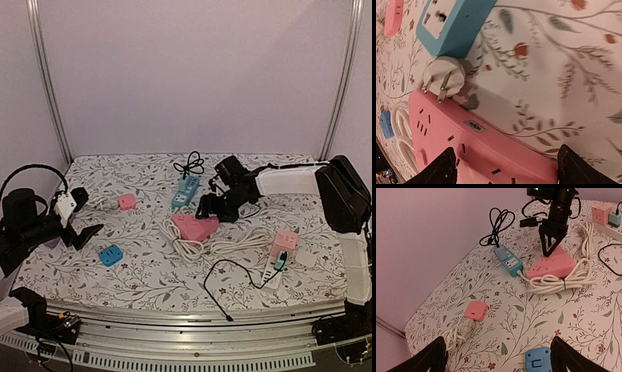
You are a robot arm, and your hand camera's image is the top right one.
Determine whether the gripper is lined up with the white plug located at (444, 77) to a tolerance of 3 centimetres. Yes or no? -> no
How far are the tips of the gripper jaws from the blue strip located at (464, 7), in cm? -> 11
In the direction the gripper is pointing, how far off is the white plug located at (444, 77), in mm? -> 40
